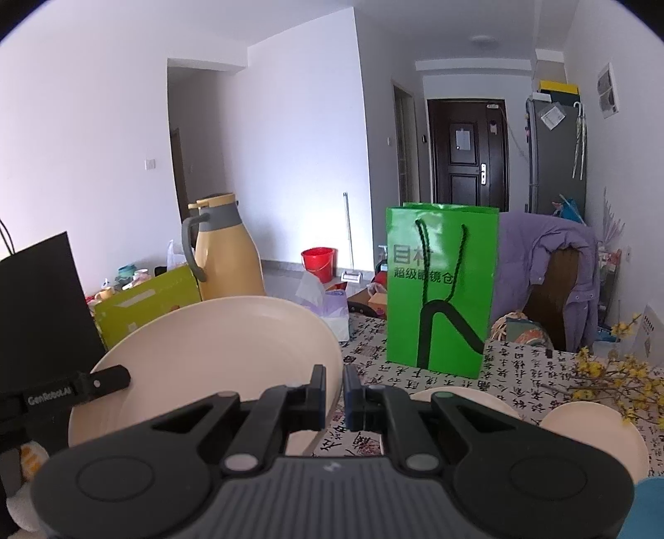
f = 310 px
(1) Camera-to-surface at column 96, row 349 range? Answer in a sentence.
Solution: Relative to the camera, the surface at column 96, row 349 sits at a depth of 0.34 metres.
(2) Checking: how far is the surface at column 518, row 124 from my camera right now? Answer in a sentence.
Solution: Looking through the camera, the surface at column 518, row 124 is about 3.42 metres away.
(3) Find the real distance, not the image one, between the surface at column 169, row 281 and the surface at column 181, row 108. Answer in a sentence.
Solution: The distance of the surface at column 169, row 281 from the surface at column 181, row 108 is about 4.46 metres.
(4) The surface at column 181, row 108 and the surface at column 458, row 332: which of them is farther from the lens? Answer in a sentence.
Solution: Comparing how far the surface at column 181, row 108 and the surface at column 458, row 332 are from the camera, the farther is the surface at column 181, row 108.
